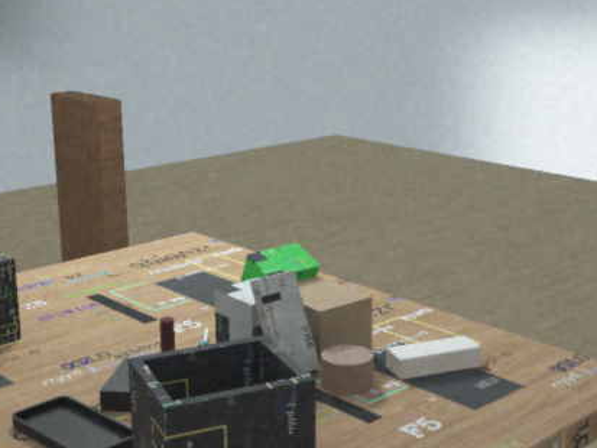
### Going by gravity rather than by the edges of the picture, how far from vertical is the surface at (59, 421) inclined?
Roughly 90°.

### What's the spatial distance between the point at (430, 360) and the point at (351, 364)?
Roughly 8.7 centimeters.

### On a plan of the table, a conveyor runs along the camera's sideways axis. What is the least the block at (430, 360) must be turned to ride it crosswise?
Roughly 70°.

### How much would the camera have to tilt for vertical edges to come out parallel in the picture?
Roughly 15°.

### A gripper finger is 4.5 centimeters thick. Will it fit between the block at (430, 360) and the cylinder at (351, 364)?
No.

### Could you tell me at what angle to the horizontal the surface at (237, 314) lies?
Roughly 90°.

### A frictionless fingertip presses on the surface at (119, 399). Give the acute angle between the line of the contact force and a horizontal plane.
Roughly 2°.

